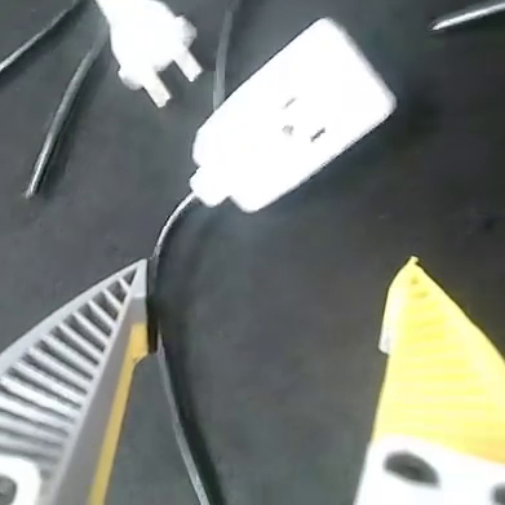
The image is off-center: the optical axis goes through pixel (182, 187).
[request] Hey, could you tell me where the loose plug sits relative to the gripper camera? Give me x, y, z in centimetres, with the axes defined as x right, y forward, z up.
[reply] [-1.3, 19.0, 4.8]
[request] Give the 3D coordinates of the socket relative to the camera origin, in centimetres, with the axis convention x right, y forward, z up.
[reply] [3.2, 16.0, 1.8]
